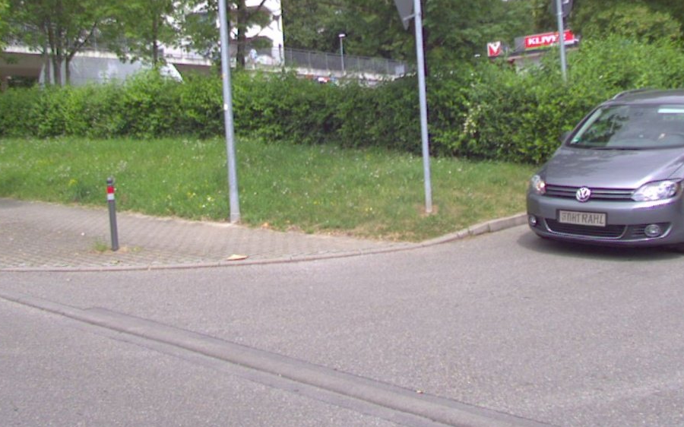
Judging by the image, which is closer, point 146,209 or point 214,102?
point 146,209

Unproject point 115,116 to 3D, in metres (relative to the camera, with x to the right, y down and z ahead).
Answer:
(-5.96, -2.46, 19.49)

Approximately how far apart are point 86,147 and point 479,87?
10922 mm

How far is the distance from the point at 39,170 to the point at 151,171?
4143mm

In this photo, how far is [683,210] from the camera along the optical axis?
7421 millimetres

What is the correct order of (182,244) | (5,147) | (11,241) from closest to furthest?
1. (182,244)
2. (11,241)
3. (5,147)

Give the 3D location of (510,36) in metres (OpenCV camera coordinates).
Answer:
(2.86, -2.92, 12.84)

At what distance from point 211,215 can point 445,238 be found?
13.0 ft

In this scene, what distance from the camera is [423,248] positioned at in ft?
28.6

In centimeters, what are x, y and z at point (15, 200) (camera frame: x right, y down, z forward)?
(-687, -25, 1569)

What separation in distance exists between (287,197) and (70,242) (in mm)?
3152

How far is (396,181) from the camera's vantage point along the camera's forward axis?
1136cm

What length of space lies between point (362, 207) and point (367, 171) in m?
1.73

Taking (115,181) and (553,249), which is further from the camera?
(115,181)

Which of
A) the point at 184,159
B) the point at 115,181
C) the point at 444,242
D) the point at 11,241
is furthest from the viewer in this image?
the point at 184,159

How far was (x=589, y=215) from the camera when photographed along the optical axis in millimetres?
7774

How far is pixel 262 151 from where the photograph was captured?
14693 mm

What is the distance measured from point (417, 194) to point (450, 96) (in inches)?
111

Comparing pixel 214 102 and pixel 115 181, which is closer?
pixel 115 181

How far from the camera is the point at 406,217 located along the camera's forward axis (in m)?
9.73

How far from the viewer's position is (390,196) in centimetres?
1064

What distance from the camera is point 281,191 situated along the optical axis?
38.8ft

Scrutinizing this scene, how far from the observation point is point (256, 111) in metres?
15.7
